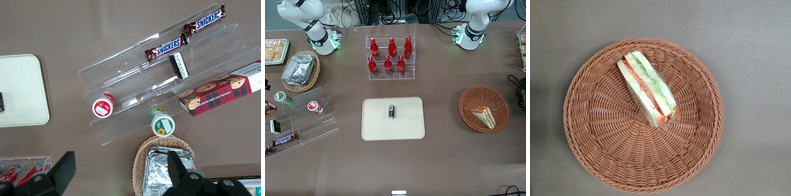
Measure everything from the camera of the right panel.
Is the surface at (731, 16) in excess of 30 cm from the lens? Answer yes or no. yes
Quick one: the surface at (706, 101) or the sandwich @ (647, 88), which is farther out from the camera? the surface at (706, 101)
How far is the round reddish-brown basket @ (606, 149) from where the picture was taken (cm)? ~57.5 cm
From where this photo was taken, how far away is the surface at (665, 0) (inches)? ~21.6 in
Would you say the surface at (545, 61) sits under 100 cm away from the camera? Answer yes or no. yes
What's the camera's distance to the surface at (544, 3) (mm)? ~538 mm
